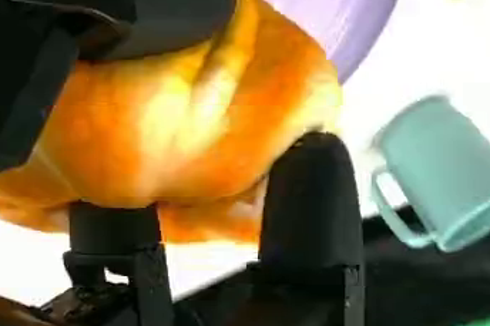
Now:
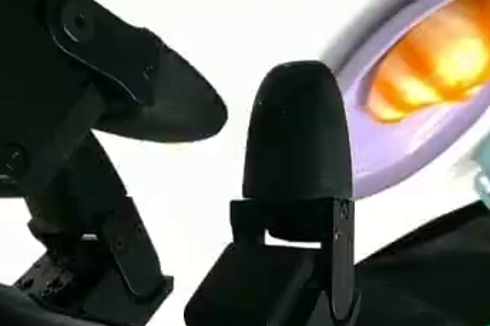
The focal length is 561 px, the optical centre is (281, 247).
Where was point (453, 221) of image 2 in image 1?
hidden
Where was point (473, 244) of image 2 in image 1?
[413, 254]
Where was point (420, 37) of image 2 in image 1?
out of view
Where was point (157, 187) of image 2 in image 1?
out of view
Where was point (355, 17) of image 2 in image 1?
out of view
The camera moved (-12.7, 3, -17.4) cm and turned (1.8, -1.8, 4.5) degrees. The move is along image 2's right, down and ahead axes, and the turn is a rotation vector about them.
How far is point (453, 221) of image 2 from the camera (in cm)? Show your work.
In image 1: hidden, so can't triangulate
Estimated depth: about 111.4 cm
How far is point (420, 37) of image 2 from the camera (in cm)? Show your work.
In image 1: out of view, so can't triangulate
Estimated depth: about 34.3 cm
